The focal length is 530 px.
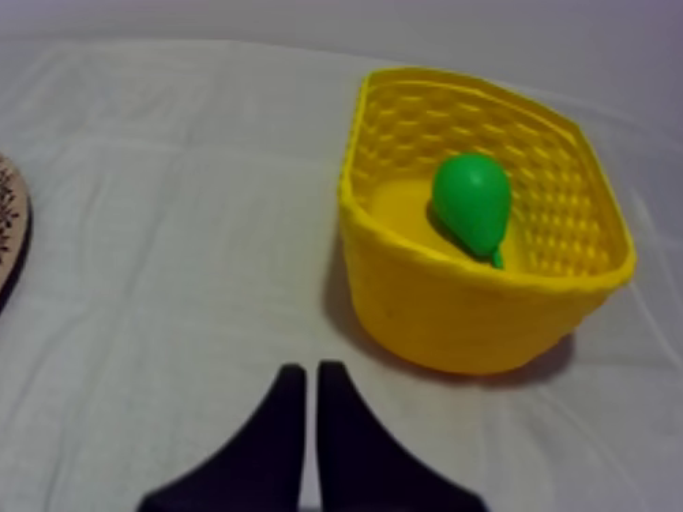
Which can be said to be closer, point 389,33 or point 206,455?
point 206,455

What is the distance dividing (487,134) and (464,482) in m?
0.273

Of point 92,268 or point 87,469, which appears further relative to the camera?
point 92,268

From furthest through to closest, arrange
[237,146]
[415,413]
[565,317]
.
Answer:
[237,146] → [415,413] → [565,317]

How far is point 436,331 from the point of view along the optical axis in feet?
0.933

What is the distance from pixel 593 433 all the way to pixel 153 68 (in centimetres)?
54.0

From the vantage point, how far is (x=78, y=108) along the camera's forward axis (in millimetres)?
456

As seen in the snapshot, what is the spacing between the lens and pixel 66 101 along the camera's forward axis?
18.26 inches

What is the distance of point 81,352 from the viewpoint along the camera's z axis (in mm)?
281

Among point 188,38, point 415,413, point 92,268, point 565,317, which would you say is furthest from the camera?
point 188,38

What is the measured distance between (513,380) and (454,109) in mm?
214

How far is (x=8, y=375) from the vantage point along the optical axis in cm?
25.8

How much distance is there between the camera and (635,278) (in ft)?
1.380

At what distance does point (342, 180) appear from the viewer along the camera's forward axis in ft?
0.899

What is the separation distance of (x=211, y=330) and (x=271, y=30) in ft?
1.347

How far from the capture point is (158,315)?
0.311 metres

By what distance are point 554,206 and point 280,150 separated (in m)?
0.234

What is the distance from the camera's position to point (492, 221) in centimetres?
37.9

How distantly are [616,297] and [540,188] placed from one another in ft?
0.369

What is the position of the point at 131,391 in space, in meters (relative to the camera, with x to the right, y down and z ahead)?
(-0.116, 0.075, 0.271)

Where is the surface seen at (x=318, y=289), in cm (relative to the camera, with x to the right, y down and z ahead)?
(-1.5, 2.2, 35.0)

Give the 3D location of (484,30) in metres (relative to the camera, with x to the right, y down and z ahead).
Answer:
(0.172, -0.270, 0.578)

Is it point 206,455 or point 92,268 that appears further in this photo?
point 92,268
